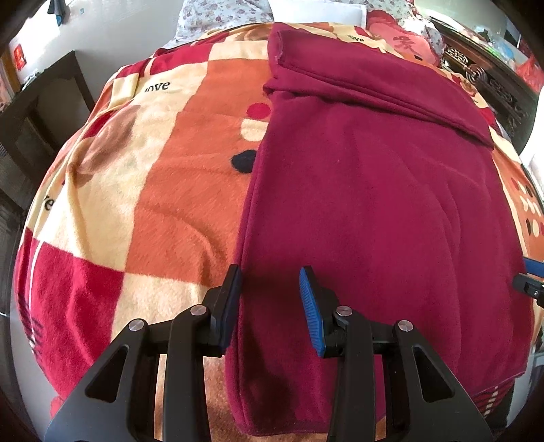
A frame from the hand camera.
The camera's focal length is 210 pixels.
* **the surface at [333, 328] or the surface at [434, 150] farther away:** The surface at [434, 150].
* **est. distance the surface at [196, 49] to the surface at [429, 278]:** 42.8 cm.
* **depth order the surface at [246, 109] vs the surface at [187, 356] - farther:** The surface at [246, 109].
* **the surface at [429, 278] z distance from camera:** 11.4 cm.
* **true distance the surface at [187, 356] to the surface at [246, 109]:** 23.4 cm.
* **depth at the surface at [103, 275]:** 12.1 cm.
